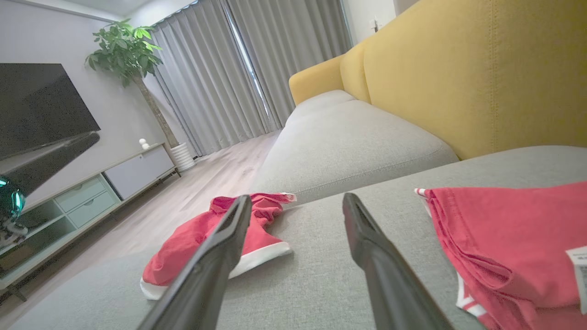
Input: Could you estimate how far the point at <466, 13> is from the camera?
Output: 0.41 metres
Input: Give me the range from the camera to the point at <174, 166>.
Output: 2.90 metres
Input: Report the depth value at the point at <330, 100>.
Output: 1.78 metres
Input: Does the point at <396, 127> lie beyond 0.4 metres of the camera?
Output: yes
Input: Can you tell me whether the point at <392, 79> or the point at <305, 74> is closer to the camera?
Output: the point at <392, 79>
